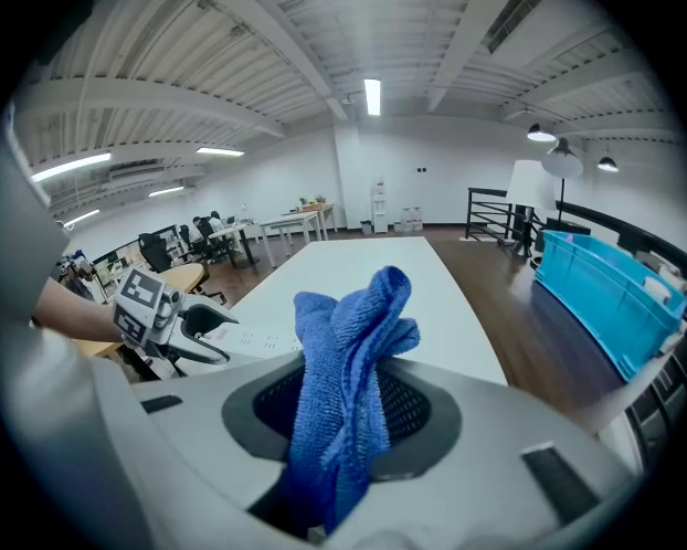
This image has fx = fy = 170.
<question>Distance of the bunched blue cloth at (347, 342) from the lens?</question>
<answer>0.09 meters</answer>
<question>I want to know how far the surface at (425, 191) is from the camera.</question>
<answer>3.37 meters</answer>
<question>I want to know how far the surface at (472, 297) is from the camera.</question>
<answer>0.34 meters</answer>
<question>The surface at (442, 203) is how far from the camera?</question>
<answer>3.39 meters</answer>
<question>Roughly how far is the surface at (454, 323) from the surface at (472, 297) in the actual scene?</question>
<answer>0.12 meters</answer>
